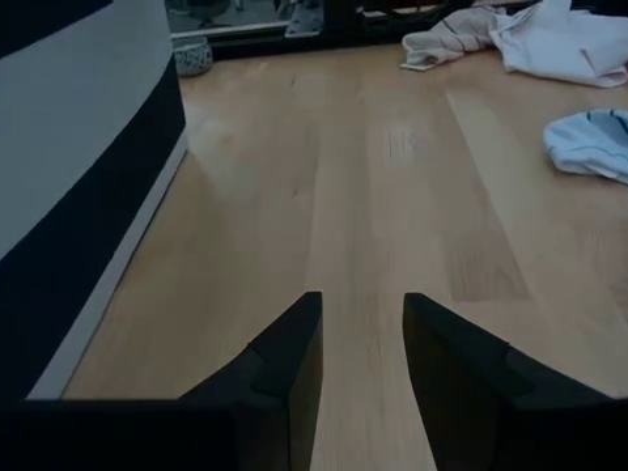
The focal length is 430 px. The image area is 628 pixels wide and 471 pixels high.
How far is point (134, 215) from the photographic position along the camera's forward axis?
0.972 feet

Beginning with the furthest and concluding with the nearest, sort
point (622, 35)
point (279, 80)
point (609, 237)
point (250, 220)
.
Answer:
1. point (279, 80)
2. point (622, 35)
3. point (250, 220)
4. point (609, 237)

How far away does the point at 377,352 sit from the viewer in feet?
0.710

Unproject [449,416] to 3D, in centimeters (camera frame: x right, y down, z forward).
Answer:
(2.5, 3.3, 7.6)

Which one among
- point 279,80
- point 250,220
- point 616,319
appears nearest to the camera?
point 616,319

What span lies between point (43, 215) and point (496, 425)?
204mm

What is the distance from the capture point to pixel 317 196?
12.92 inches

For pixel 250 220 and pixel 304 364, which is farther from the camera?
pixel 250 220

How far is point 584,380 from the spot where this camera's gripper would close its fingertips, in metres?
0.146

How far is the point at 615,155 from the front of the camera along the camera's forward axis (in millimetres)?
298

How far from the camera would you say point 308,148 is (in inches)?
15.28

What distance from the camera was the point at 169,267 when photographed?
11.26 inches

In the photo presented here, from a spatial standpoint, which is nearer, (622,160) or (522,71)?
(622,160)

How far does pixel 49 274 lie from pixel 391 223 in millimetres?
203

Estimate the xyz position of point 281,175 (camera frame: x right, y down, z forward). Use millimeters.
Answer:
(-27, -50, 358)

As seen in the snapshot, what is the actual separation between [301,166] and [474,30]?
0.319 metres

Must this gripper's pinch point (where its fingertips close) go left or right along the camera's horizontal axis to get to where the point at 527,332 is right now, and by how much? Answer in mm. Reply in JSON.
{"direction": "right", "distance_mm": 97}

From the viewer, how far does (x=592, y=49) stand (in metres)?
0.420

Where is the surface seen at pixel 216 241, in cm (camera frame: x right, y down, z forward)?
(-6.9, 0.4, 30.2)

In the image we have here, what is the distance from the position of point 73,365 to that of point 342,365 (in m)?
0.145

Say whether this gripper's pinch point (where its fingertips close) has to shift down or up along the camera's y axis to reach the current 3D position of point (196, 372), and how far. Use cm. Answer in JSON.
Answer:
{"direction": "down", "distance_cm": 5.0}

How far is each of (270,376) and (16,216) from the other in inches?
6.50

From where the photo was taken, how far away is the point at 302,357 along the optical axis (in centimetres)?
7.0

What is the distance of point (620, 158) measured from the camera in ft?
0.965

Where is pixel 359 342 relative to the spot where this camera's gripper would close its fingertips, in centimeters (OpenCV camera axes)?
(1.1, 3.6, 11.4)

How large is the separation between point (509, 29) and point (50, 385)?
21.04 inches

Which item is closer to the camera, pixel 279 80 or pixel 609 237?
pixel 609 237
